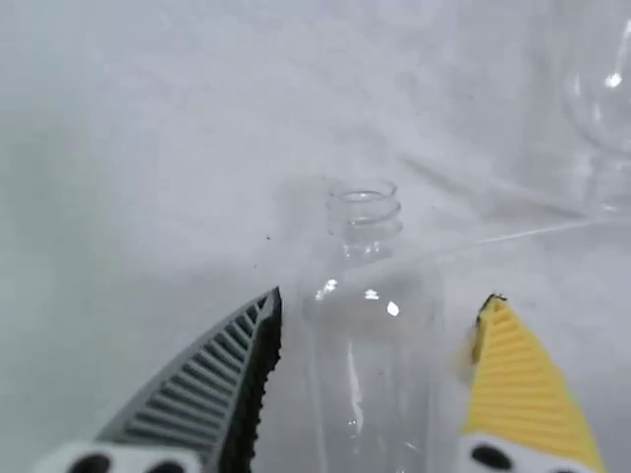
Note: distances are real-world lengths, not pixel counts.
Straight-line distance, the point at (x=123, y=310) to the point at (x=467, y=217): 12.6 centimetres.
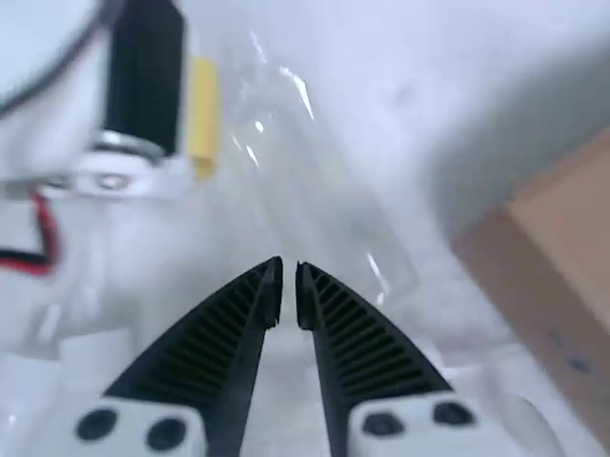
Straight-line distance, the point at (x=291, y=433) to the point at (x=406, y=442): 9.4 centimetres.
